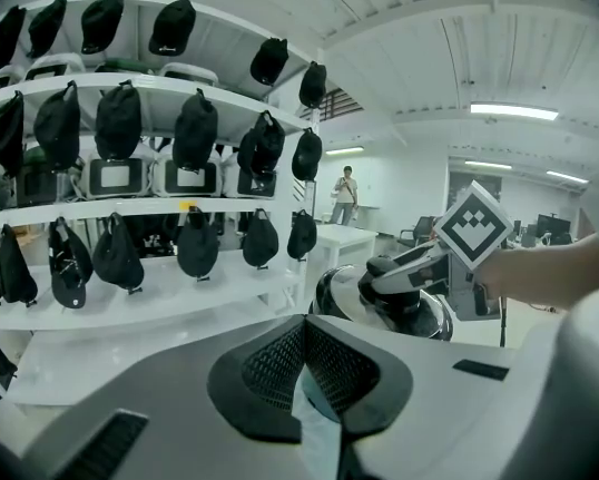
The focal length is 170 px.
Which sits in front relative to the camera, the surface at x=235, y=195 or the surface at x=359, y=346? the surface at x=359, y=346
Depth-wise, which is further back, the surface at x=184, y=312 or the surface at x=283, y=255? the surface at x=283, y=255
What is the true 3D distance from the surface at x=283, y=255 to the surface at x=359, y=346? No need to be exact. ~41 in
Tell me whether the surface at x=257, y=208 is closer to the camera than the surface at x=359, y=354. no
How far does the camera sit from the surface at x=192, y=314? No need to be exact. ~43 in
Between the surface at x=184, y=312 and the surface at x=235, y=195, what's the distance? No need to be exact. ~23 in
